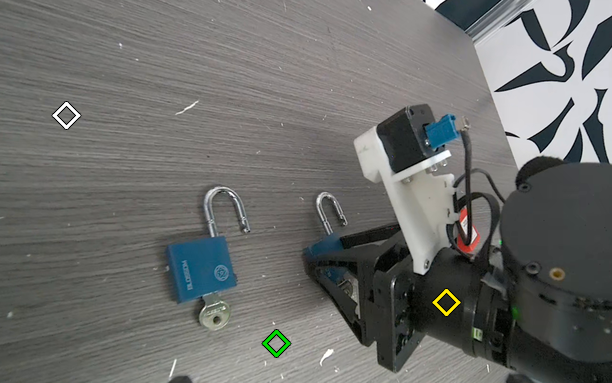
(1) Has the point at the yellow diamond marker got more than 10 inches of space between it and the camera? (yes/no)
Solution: No.
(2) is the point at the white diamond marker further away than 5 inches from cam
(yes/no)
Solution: Yes.
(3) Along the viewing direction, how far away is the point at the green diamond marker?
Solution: 9.3 inches.
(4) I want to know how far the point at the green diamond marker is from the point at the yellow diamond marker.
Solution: 5.0 inches.
